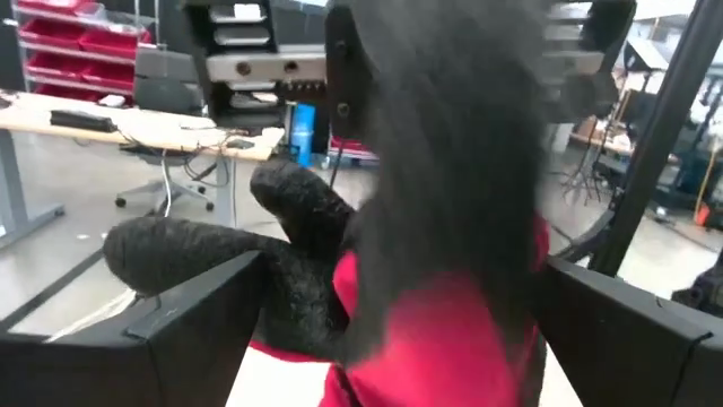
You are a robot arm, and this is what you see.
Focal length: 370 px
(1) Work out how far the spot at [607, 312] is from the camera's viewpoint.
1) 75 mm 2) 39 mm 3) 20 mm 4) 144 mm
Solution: 1
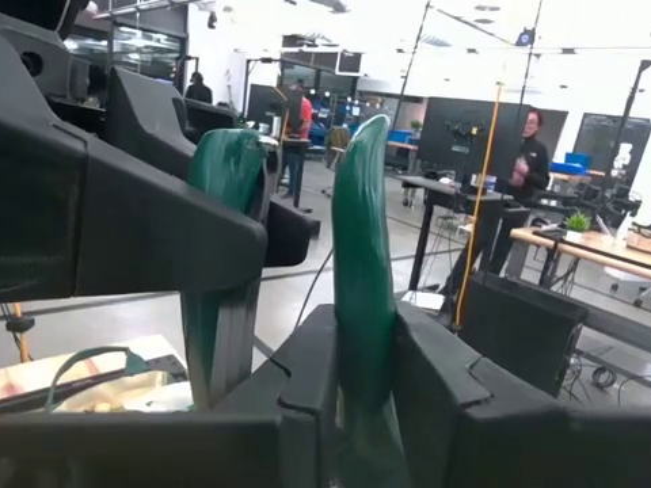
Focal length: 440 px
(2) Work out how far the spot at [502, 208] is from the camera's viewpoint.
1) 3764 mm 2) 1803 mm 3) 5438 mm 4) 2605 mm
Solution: 4
